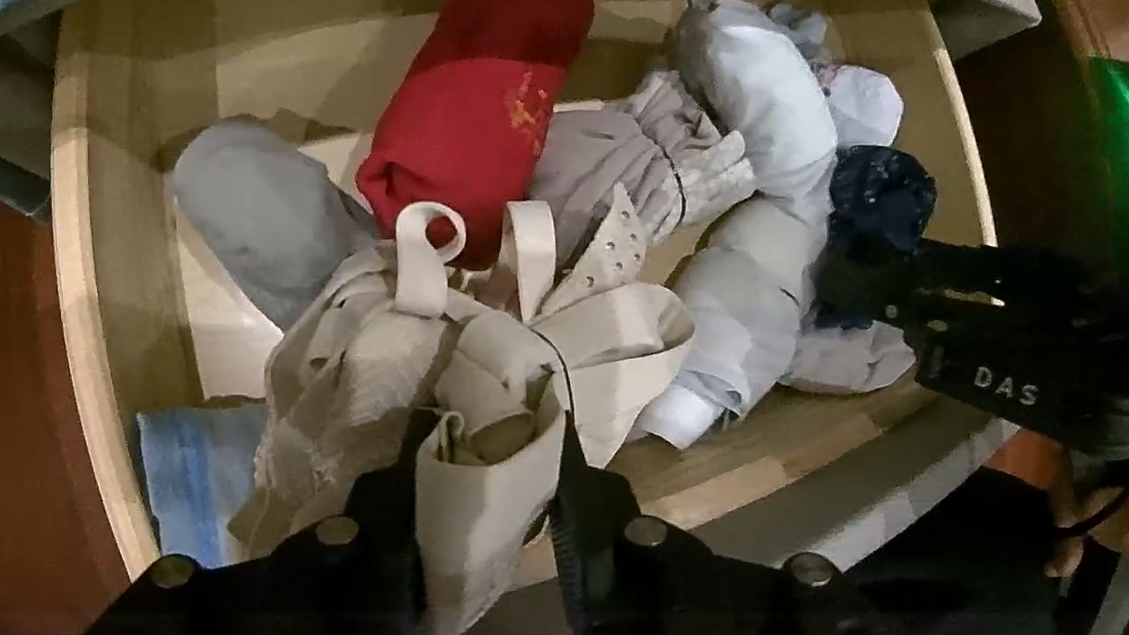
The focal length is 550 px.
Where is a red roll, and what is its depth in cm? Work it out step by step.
Location: (498, 78)
Edge pixels: (408, 69), (546, 132)
Size in the image = sqrt((546 - 408)^2 + (132 - 69)^2) = 152 px
Real size ≈ 5.6 cm
Distance from the camera = focal length * real size / size in the image = 550 * 5.6 / 152 = 20.3 cm
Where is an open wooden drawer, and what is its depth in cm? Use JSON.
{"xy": [77, 286], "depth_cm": 13.5}
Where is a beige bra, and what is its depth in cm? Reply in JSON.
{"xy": [498, 358], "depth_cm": 12.5}
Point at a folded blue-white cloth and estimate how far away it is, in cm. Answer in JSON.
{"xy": [184, 465], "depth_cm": 13.7}
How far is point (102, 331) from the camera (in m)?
0.14
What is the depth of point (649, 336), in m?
0.17
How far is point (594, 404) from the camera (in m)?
0.16
